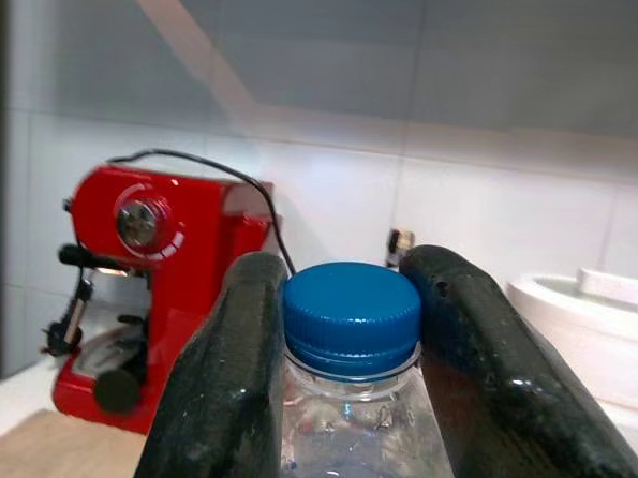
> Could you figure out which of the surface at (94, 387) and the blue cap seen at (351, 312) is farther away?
The surface at (94, 387).
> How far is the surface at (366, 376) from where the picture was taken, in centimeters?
Approximately 7.9 cm.
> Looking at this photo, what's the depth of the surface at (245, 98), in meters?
Approximately 0.615 m.
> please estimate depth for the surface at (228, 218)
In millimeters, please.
Approximately 439 mm.
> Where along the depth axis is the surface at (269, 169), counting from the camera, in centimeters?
Approximately 62.2 cm.
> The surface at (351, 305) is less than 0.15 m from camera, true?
Yes.
